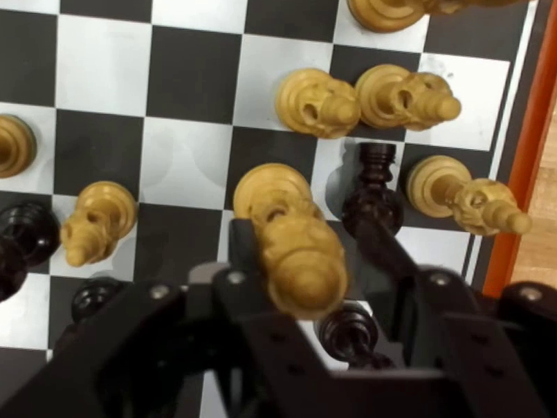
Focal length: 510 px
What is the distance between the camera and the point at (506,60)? About 23.5cm.
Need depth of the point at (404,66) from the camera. About 22.9cm.
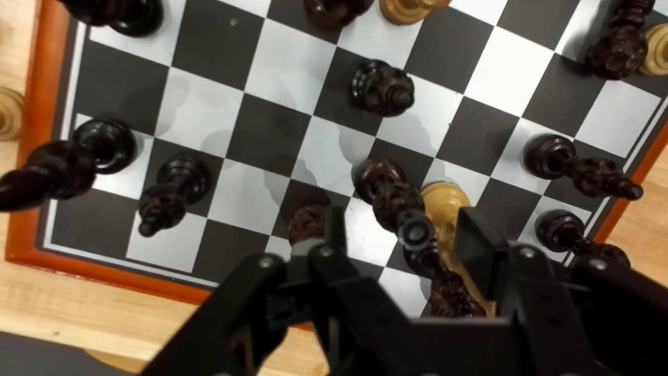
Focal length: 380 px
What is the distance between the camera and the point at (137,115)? About 20.7cm.
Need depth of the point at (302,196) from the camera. About 23.3cm.
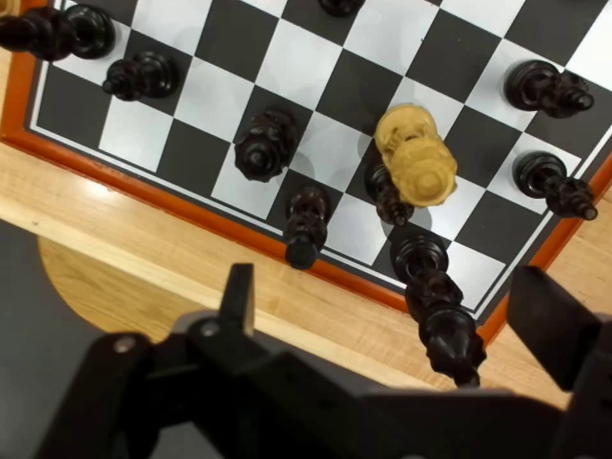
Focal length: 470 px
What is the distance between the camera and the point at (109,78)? About 22.2cm.
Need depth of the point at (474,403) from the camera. About 9.3cm.
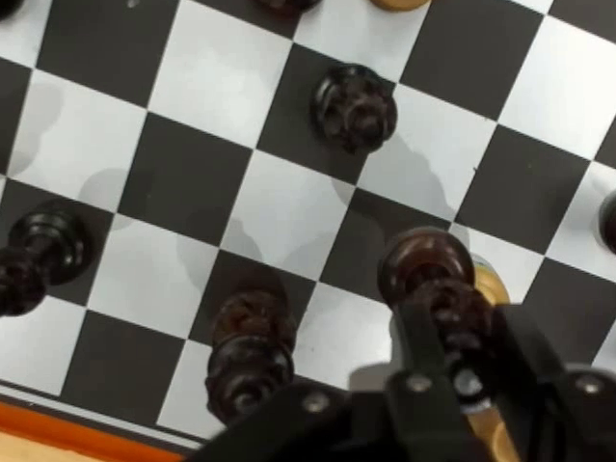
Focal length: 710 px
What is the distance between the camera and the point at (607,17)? About 24.7cm.
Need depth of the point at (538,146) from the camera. About 25.8cm.
